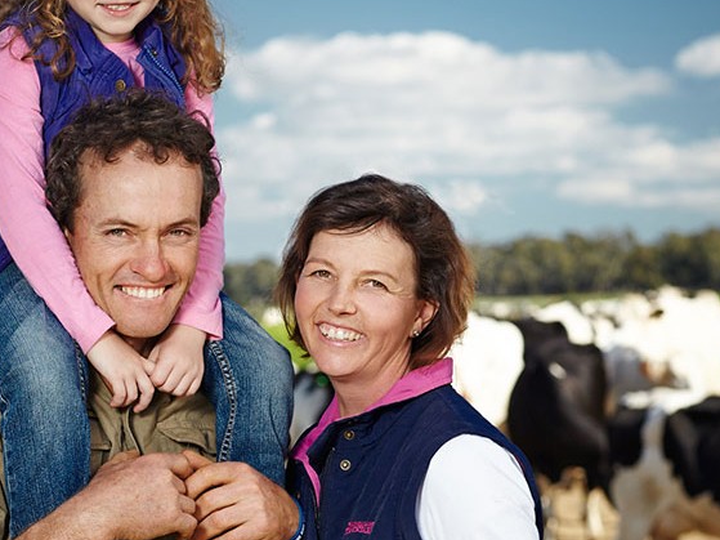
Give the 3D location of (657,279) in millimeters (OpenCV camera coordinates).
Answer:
(16596, 503, 59884)

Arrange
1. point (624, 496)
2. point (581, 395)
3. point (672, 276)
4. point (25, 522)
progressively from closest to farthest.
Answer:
1. point (25, 522)
2. point (624, 496)
3. point (581, 395)
4. point (672, 276)

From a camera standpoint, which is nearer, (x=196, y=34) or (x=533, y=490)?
(x=533, y=490)

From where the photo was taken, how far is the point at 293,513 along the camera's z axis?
2.54 metres

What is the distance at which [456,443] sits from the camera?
231 centimetres

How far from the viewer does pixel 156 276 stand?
7.96 ft

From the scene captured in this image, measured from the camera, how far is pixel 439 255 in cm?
269

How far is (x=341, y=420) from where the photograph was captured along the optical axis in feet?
8.56

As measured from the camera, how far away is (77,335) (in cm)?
246

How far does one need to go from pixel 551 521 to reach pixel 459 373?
2525 mm

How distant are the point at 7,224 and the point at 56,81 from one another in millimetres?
397

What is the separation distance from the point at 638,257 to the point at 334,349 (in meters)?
61.1

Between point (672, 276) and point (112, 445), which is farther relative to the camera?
point (672, 276)

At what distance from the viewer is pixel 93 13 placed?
279 cm

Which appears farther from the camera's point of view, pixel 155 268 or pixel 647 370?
pixel 647 370

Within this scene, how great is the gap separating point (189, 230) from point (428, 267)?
0.61 m

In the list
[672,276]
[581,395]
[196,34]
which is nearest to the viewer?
[196,34]

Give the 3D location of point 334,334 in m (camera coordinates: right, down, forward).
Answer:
(-0.06, 0.16, 2.61)

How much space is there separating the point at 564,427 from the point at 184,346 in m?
8.36

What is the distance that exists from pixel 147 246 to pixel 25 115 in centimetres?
49

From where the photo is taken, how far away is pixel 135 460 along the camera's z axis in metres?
2.35

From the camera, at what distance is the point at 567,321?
1431 centimetres

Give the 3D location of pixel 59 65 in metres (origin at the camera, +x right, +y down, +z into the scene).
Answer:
(-0.76, -0.52, 2.66)
